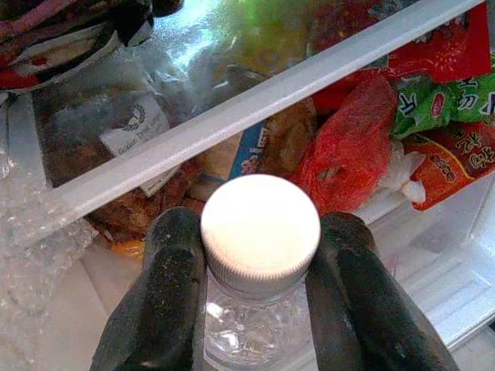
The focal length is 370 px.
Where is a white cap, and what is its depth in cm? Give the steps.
Position in the image: (259, 221)
Edge pixels: (230, 287), (284, 180)
Apparent span = √((284 - 230)² + (287 - 180)²) = 120 px
Real span ≈ 2.9 cm
Depth = focal length × real span / apparent span = 370 × 2.9 / 120 = 8.9 cm
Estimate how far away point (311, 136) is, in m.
0.444
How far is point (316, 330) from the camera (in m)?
0.090
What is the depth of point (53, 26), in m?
0.392
